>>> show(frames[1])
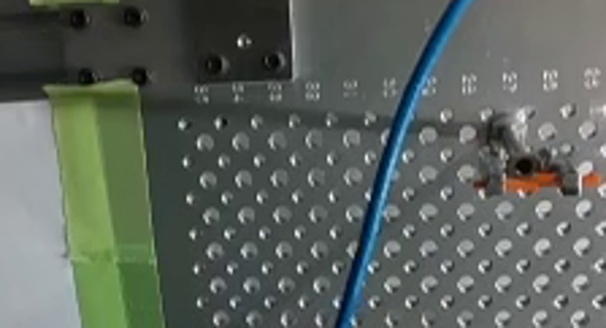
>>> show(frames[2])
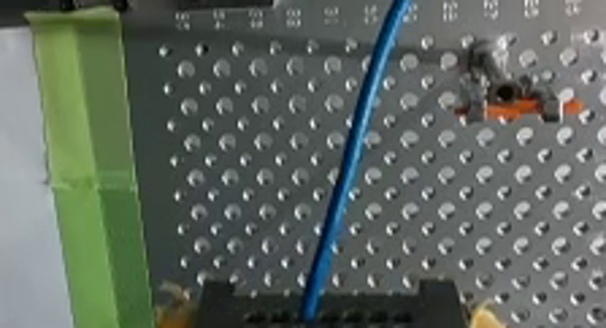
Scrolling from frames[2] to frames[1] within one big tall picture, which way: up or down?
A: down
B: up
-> B
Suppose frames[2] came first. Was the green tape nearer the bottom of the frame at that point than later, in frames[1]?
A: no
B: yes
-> A
